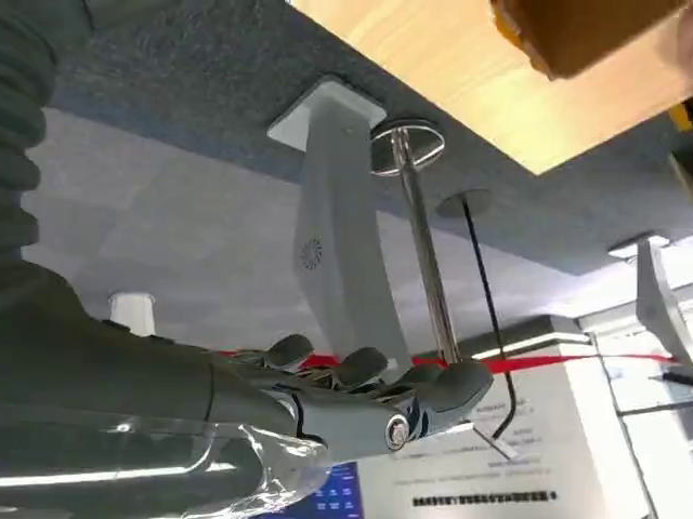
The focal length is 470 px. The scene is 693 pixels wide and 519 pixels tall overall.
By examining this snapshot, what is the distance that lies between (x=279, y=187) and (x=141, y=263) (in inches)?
38.00

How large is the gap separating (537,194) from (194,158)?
1709mm

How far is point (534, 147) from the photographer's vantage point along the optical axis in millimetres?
550

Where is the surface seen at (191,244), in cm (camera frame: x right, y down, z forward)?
(-76.6, -7.2, 231.9)

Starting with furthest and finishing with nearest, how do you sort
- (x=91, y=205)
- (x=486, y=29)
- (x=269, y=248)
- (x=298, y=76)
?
(x=269, y=248) > (x=91, y=205) > (x=298, y=76) > (x=486, y=29)

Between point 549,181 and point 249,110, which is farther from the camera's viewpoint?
point 549,181

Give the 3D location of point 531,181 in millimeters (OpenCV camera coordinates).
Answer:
(901, -383, 2273)

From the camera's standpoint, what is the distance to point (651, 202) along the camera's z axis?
274.2 cm

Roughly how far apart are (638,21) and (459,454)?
231.36 inches

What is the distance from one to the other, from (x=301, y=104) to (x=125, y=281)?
171.3cm

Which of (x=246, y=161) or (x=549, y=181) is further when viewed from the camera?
(x=549, y=181)

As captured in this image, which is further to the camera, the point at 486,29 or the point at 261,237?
the point at 261,237

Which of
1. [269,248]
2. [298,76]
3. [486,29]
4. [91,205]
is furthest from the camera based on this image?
[269,248]

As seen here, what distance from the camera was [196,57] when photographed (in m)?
1.252

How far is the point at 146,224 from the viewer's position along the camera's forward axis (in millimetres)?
2043

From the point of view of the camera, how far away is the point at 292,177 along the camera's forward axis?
1.902m

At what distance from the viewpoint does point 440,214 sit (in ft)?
8.088

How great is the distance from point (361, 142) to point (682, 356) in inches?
104.09

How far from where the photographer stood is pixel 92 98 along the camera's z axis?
4.310 ft

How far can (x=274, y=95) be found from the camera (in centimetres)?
144.0

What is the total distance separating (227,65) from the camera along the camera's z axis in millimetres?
1292

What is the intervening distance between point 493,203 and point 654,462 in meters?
4.537

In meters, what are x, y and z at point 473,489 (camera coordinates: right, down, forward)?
(1.443, 2.608, 5.245)
